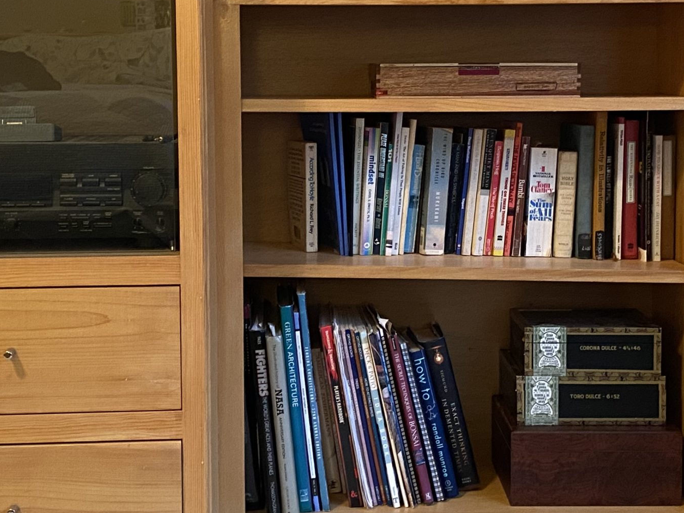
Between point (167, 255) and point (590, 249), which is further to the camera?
point (590, 249)

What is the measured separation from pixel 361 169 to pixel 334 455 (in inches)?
20.8

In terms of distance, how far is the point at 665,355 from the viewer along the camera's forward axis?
2.16m

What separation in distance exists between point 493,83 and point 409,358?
52cm

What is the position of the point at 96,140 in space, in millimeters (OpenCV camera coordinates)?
(-386, -183, 1762)

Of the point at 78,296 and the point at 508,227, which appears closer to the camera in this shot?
the point at 78,296

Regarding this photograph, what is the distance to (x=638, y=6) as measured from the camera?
2.22 metres

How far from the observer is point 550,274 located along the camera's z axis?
6.43ft

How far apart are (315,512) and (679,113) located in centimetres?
99

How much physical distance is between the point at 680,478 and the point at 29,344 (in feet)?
3.79

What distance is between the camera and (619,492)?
6.64 feet

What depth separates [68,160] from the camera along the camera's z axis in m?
1.77

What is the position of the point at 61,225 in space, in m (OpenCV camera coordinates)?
(-0.44, -0.05, 1.77)

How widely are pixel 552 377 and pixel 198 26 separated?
2.92ft

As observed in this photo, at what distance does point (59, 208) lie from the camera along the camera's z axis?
69.6 inches

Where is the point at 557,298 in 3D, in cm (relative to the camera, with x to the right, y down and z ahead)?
(44, 9, 232)

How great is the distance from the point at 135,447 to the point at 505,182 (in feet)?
2.69

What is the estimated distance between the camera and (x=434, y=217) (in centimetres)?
209

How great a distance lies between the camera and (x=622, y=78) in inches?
88.2

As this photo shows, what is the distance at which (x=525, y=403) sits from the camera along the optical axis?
2047mm
